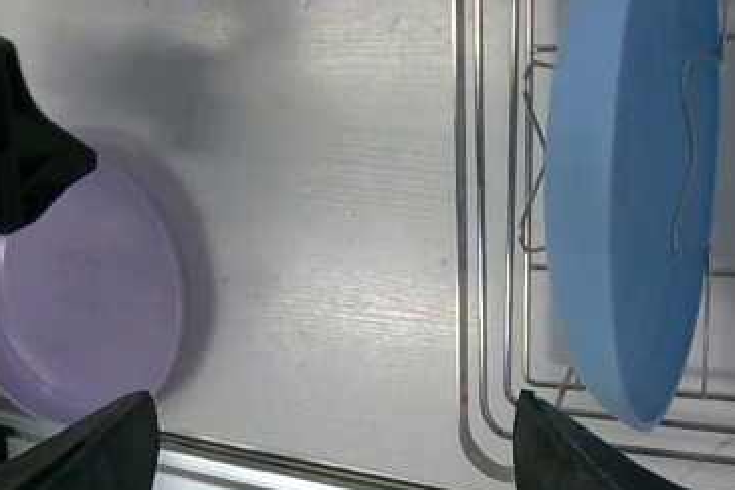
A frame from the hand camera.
Prompt: Pulling the blue plate at [628, 208] toward the side edge of the photo it's closest to: left or right?
Response: Right.

Prompt: Would lifting the blue plate at [628, 208] straight up in the picture leave it on the left side of the image?
Response: No.

